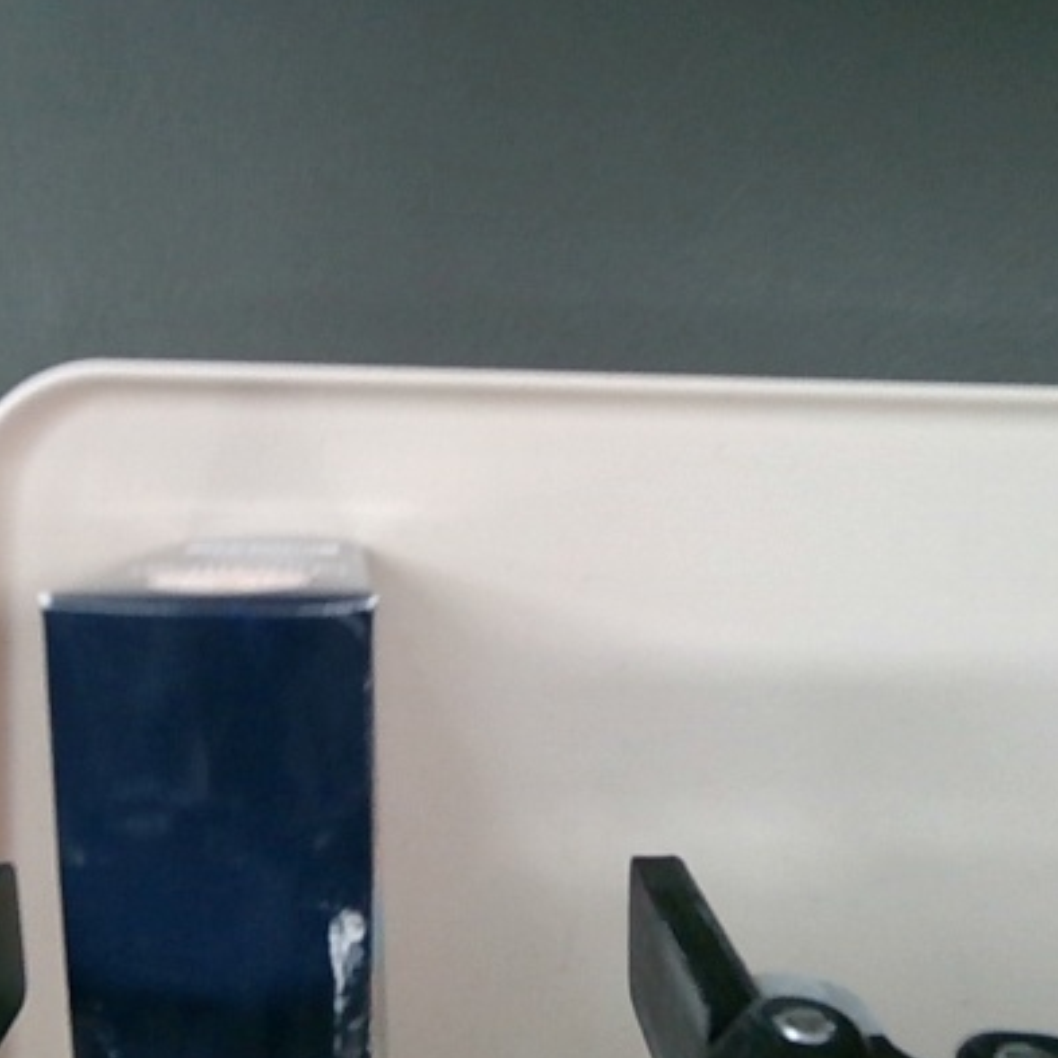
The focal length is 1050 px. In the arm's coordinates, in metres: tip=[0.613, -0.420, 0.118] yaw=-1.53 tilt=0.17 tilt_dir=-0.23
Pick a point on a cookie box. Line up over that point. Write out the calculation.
Cookie box: at (216, 849)
Spot straight below the gripper: (316, 845)
Gap right in the picture ≈ -0.016 m
Gap up in the picture ≈ 0.000 m
Picture right, in the arm's axes = (cos(yaw), sin(yaw)) = (cos(-1.53), sin(-1.53)) = (0.041, -0.999)
Picture up, in the arm's axes = (-sin(yaw), cos(yaw)) = (0.999, 0.041)
Move = gap right × picture right + gap up × picture up = -0.016 × (0.041, -0.999) + 0.000 × (0.999, 0.041) = (-0.001, 0.016) m
New position = tip + move = (0.613, -0.420) + (-0.001, 0.016) = (0.612, -0.404) m
Distance to move = √((-0.001)² + 0.016²) = 0.016 m
Lined up already (within 0.02 m)? 0.016 < 0.02, so yes
